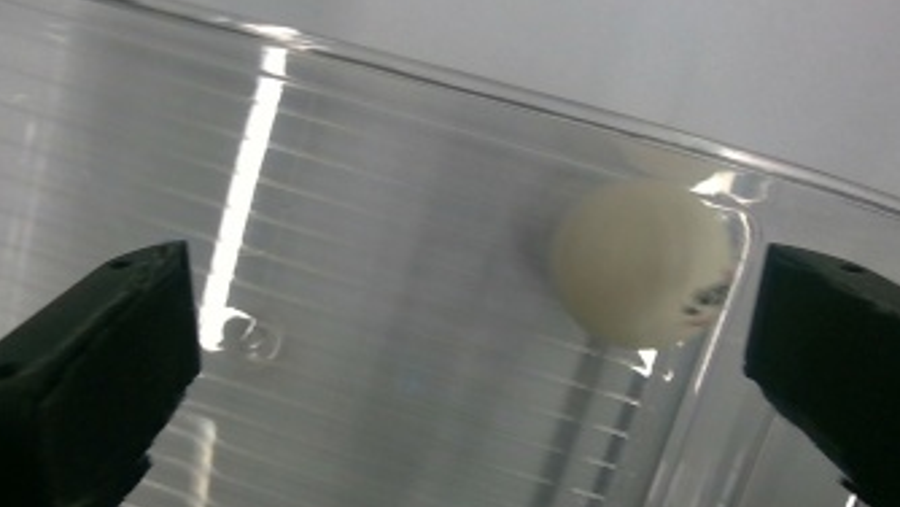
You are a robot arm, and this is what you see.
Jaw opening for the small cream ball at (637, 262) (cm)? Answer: 4.9
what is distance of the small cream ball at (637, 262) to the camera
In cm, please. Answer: 14.9
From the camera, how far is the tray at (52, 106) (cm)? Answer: 17.0
